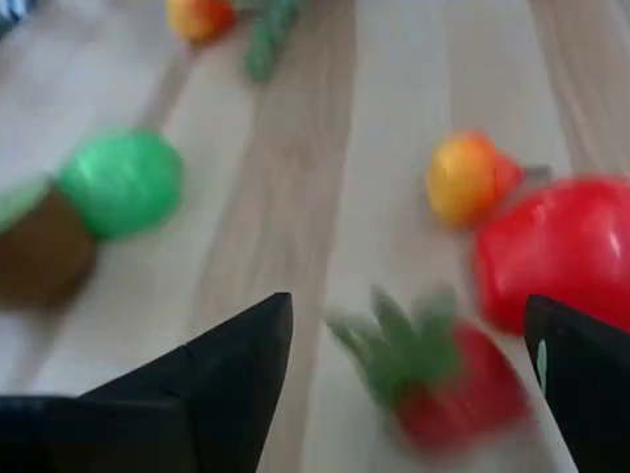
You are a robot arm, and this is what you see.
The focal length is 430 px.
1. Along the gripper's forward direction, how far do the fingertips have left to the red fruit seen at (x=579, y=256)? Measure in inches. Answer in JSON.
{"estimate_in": 0.4}
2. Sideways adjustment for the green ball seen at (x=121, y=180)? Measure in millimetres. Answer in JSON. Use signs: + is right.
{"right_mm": -103}
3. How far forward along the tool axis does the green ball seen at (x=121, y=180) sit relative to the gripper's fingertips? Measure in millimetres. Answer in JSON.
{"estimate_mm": 60}
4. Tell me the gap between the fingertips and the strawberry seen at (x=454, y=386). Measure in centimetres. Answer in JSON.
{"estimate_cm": 2.4}
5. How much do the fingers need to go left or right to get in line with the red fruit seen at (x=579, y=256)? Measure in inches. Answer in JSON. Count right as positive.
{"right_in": 1.8}
